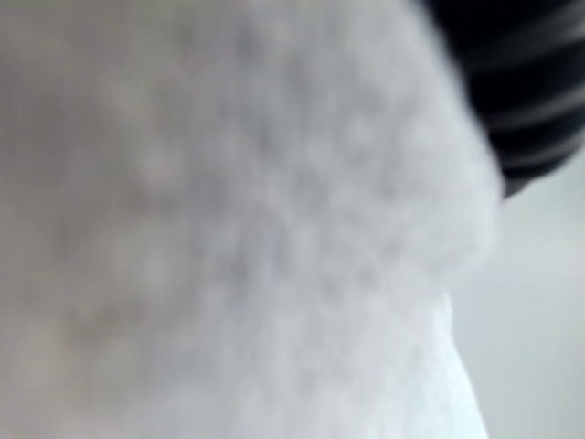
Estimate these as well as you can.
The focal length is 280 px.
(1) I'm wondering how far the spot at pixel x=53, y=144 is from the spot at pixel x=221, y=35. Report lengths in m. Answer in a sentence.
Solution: The spot at pixel x=221, y=35 and the spot at pixel x=53, y=144 sit about 0.037 m from each other.
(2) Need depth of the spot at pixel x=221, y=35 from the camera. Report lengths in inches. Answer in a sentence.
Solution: Seen from the camera, the spot at pixel x=221, y=35 lies at a depth of 2.2 in.
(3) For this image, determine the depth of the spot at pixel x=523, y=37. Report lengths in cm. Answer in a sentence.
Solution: Looking through the camera, the spot at pixel x=523, y=37 is about 4.6 cm away.
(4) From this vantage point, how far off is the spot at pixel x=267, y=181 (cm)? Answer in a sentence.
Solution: The distance from the camera to the spot at pixel x=267, y=181 is 6.2 cm.
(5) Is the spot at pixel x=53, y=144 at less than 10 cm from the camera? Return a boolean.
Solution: True
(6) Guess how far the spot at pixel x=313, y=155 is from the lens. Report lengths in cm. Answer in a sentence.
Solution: From where the picture was taken, the spot at pixel x=313, y=155 is about 6.5 cm away.
